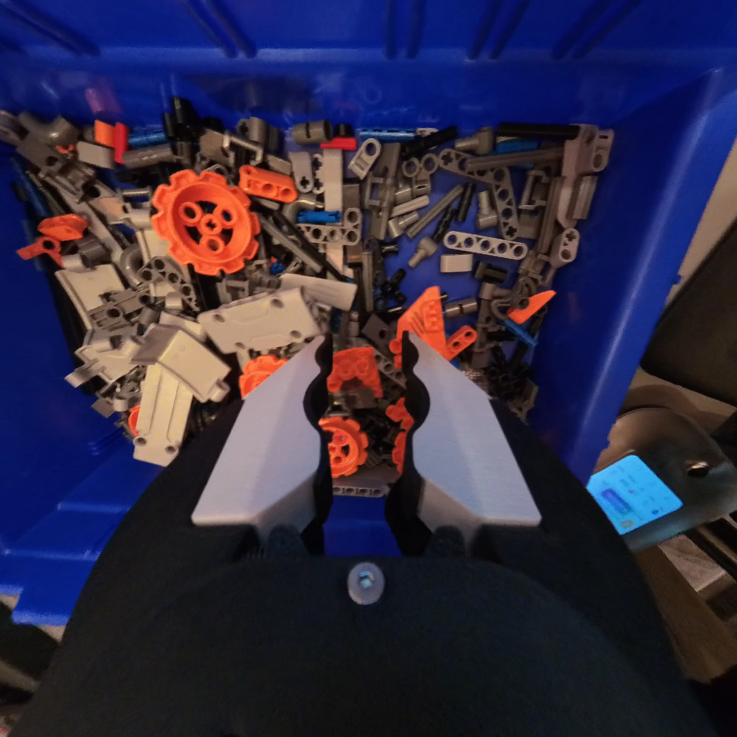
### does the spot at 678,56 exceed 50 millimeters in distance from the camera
yep

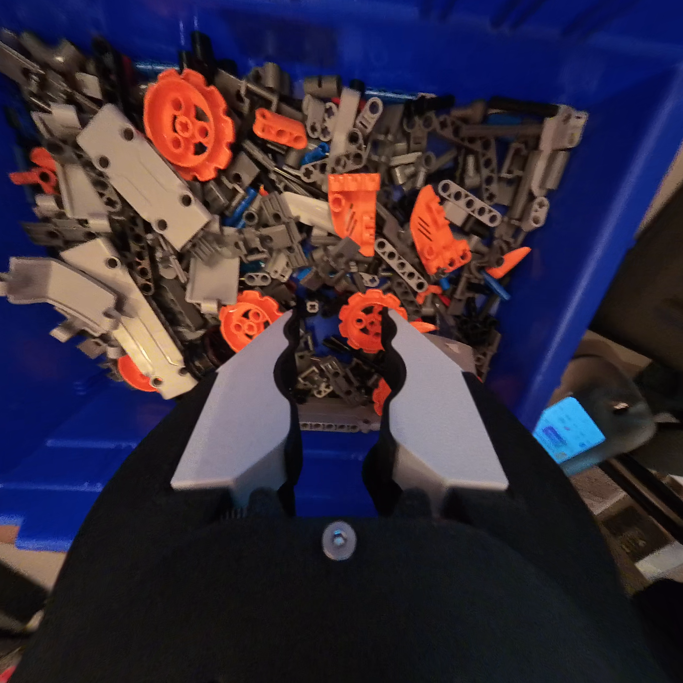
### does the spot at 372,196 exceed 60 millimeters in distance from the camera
yep

